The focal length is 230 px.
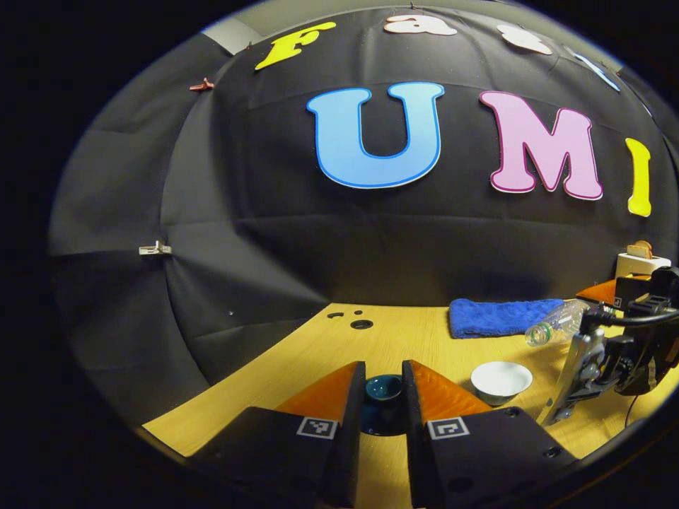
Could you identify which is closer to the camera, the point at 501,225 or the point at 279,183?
the point at 501,225

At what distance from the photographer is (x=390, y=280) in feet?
1.868

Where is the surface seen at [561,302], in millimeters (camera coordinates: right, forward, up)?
(517, 330, -129)

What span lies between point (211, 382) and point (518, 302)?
37.19 inches

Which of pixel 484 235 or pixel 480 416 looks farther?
pixel 484 235

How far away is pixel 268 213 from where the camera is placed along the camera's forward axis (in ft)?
1.930

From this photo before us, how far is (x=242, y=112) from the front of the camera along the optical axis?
1.726 feet

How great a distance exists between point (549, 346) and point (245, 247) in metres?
0.791

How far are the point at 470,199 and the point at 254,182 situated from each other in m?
0.550

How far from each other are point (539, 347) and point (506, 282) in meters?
0.230

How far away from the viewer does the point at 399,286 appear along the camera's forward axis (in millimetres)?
568

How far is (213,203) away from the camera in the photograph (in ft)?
1.873

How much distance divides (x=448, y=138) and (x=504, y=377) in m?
0.520

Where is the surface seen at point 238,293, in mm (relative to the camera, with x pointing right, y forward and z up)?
(-302, 616, -127)

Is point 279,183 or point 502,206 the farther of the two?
point 279,183

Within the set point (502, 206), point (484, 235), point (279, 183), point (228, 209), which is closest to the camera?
point (502, 206)

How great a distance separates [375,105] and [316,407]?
59.2cm

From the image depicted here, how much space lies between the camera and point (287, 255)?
0.625 meters

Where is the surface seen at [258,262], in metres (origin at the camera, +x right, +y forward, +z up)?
(-0.241, 0.639, -0.026)

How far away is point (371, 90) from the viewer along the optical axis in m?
0.413

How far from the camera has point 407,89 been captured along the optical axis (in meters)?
0.383

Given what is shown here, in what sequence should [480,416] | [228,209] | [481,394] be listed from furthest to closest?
1. [228,209]
2. [481,394]
3. [480,416]

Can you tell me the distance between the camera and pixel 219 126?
1.747ft
